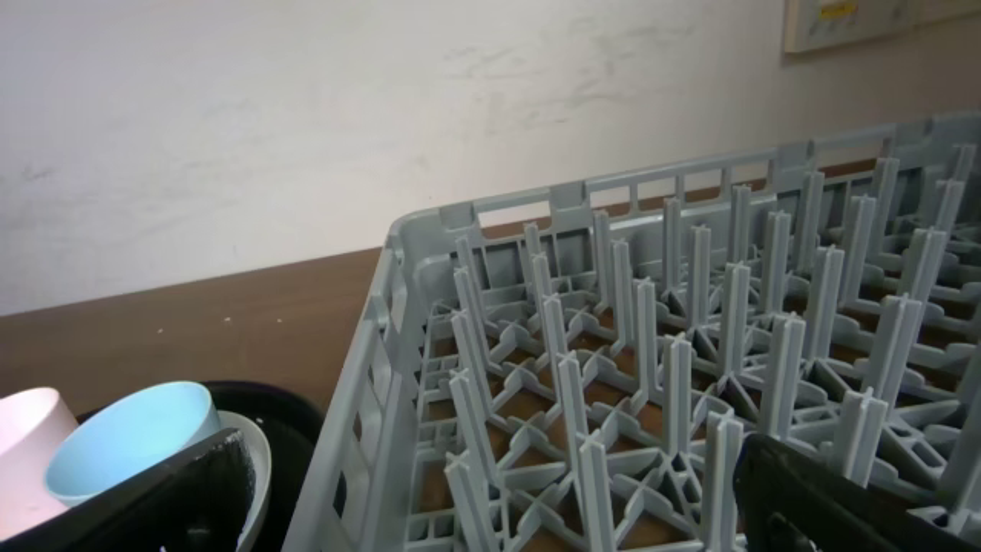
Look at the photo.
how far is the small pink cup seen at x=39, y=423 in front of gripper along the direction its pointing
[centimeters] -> about 13.8 cm
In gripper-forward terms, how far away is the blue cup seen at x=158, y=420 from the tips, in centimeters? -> about 15.2 cm
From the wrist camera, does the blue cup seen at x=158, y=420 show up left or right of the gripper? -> left
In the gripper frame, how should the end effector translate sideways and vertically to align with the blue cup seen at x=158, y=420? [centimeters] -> left by 19.1 cm, down by 12.5 cm
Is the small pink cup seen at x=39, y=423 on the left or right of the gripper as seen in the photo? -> left
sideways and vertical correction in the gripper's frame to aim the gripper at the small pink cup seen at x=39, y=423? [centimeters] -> left by 24.5 cm, down by 11.5 cm
